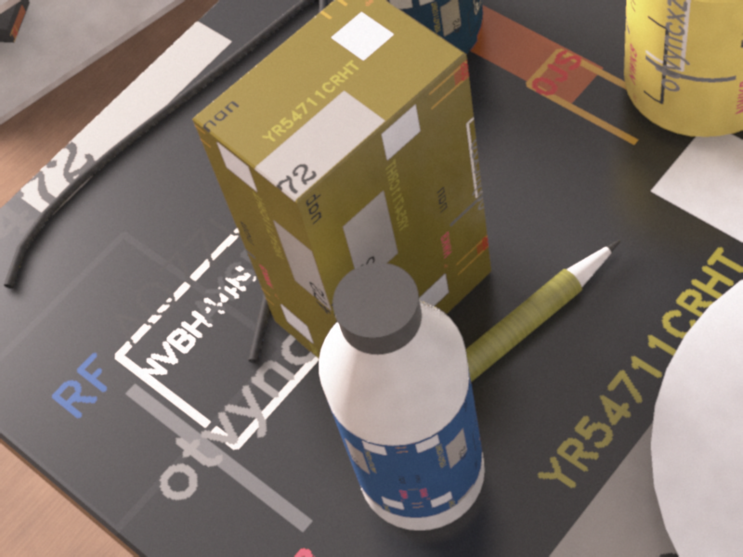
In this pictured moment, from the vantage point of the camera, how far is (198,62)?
0.742 m

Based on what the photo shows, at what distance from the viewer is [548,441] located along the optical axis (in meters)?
0.600

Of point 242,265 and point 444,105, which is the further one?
point 242,265

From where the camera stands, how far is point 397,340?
46.7 cm

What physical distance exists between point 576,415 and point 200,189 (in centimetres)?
23.0

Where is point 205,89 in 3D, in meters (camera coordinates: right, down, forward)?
(-0.090, -0.103, 0.731)

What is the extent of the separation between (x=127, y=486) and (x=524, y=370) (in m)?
0.189

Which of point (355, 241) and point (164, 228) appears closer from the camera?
point (355, 241)

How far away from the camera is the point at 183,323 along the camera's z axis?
25.88 inches

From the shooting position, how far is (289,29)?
2.446 ft

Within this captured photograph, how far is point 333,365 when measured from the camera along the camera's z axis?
0.497 metres

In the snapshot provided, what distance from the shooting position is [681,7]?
592 millimetres

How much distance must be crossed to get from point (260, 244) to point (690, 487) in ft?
0.681

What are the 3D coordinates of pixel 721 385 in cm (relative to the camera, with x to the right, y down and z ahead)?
(15.3, 4.7, 58.9)

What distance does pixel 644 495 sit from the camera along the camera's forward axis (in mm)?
581

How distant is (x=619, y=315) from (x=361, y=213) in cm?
16.3

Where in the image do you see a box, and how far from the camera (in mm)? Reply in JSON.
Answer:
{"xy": [352, 163], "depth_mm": 498}

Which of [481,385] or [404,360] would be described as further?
[481,385]
